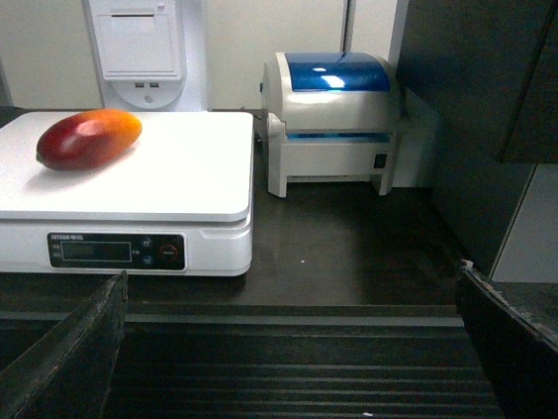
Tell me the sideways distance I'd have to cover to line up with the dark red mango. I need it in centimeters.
It comes to 17.6 centimeters left.
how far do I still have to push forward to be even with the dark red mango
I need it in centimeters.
Roughly 30.2 centimeters.
